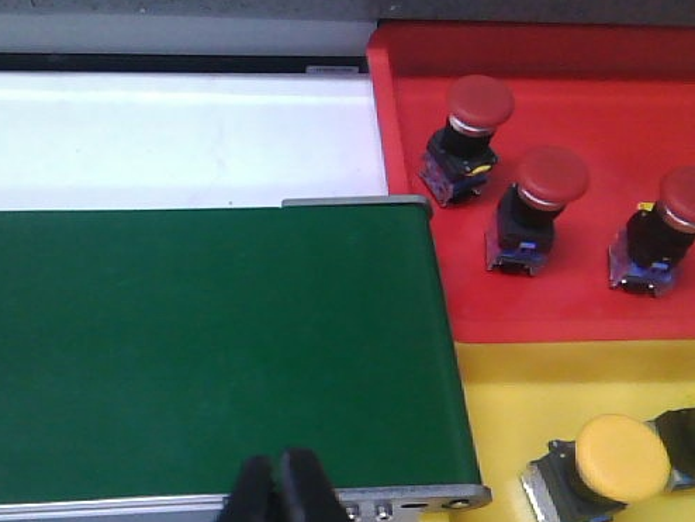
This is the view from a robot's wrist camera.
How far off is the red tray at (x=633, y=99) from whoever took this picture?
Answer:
50.3cm
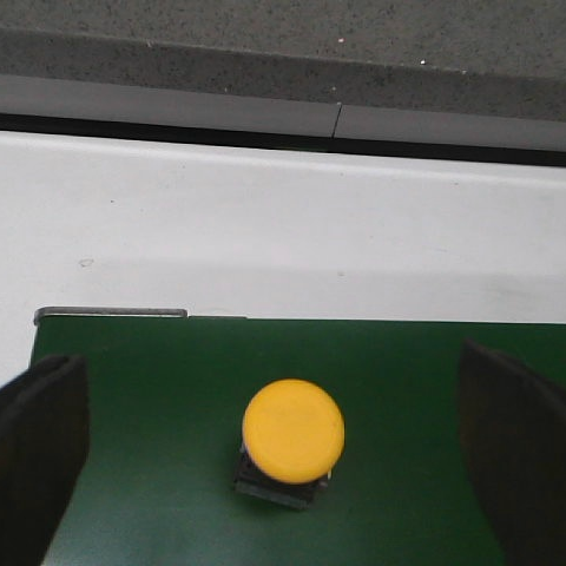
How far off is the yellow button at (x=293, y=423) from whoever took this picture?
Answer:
22.6cm
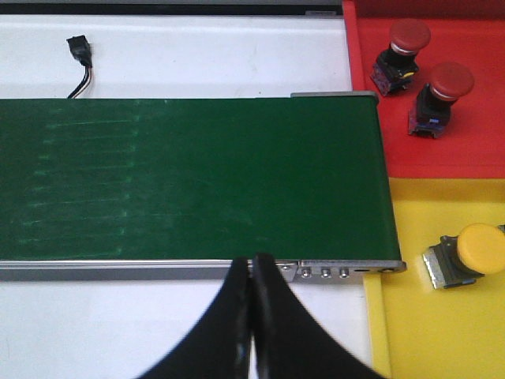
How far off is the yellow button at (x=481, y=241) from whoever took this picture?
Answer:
28.7cm
